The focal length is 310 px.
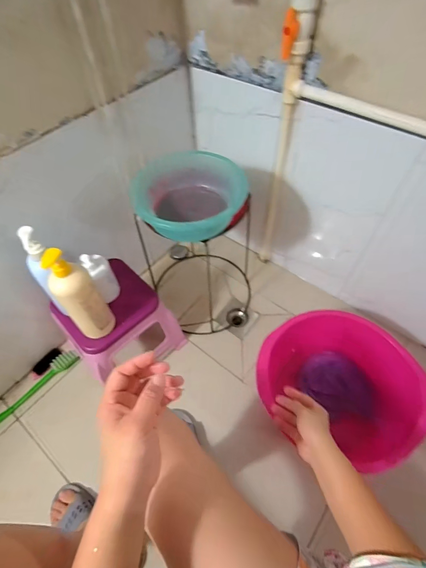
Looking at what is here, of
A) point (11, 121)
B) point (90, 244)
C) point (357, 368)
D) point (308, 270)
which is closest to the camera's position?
point (11, 121)

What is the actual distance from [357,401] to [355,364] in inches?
4.00

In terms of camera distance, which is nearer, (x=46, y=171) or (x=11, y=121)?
(x=11, y=121)

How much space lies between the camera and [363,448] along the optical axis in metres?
0.82

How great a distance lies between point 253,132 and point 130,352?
83.9 centimetres

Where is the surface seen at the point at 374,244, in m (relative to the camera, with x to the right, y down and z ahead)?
(0.562, -0.139, 1.067)

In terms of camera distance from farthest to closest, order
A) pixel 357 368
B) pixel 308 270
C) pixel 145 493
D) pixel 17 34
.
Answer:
pixel 308 270 > pixel 357 368 > pixel 17 34 > pixel 145 493

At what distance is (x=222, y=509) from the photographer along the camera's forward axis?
383 millimetres

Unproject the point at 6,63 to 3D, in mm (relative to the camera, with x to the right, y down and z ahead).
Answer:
(-381, -408, 565)

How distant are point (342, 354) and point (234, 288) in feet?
1.49

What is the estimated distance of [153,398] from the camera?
0.31m

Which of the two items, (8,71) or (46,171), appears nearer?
(8,71)

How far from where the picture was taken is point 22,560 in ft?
1.27

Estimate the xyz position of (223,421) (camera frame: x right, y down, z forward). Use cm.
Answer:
(3.1, 41.3, 92.3)

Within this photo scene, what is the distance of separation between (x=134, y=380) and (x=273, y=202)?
84.8 cm

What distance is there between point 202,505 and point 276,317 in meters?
0.81

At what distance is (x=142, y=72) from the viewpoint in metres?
0.78

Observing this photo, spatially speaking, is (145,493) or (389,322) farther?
(389,322)

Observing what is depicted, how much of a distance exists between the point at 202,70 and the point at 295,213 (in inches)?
19.79

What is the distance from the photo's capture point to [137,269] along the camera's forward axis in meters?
1.16

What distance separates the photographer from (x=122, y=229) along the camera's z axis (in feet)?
3.44

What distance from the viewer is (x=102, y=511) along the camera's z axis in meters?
0.28

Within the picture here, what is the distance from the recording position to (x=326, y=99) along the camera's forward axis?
0.70m
